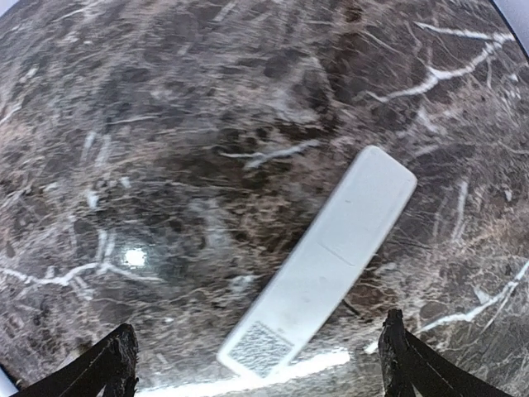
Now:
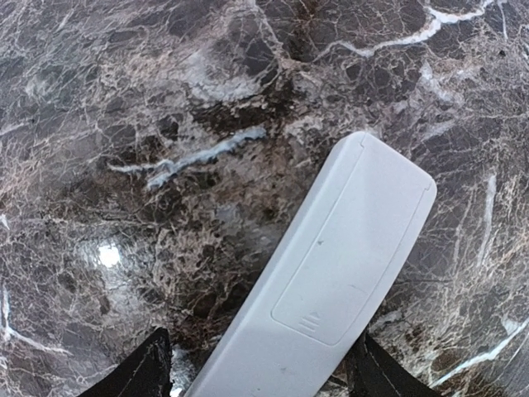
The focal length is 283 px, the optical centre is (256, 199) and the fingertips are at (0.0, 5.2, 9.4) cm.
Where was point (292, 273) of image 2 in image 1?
[331, 217]
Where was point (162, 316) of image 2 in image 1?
[244, 250]
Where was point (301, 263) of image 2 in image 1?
[337, 212]
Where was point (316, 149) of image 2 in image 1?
[349, 156]
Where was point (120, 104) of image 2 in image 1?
[231, 115]
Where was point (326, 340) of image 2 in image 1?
[349, 261]
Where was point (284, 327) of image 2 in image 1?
[325, 250]
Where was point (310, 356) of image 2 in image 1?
[338, 271]
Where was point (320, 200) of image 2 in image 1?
[348, 181]
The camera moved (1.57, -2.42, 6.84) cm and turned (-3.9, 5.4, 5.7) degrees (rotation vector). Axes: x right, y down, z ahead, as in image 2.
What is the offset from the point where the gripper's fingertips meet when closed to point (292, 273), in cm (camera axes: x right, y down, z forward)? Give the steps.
Same point in image 1: (331, 217)
Lens distortion: small
Without the rotation = (331, 217) rotated by (3.9, -5.4, -5.7) degrees = (303, 191)
Shift in y = 191 − 273 = -82 px
Pixels from centre = 191 − 199 = -8 px
Depth = (focal length × move down − pixels from centre × move ahead) ÷ shift = (283 × (-2.42) − (-8) × 6.84) ÷ (-82) = (-684.86 − (-54.72)) ÷ (-82) = -630.14 ÷ (-82) = 7.7 cm
Right of the camera = (x − centre x) × depth ÷ focal length = (292 − 256) × 7.7 ÷ 283 = 1.0 cm
Down from the camera = (y − centre y) × depth ÷ focal length = (273 − 199) × 7.7 ÷ 283 = 2.0 cm
Offset = (right, down, depth) − fingertips = (1.0, 2.0, 7.7) − (0.0, 5.2, 9.4) = (1.0, -3.2, -1.7) cm
Would the fingertips close on that exact spot? no
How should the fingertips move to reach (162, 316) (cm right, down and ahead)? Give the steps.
Same point in image 1: (244, 250)
Lens distortion: too large to triangulate
Depth ≈ 9.8 cm
Right of the camera ≈ -3.6 cm
Down from the camera ≈ 4.5 cm
Offset = (right, down, depth) − fingertips = (-3.6, 4.5, 9.8) − (0.0, 5.2, 9.4) = (-3.6, -0.7, 0.4) cm
Would the fingertips close on that exact spot? maybe
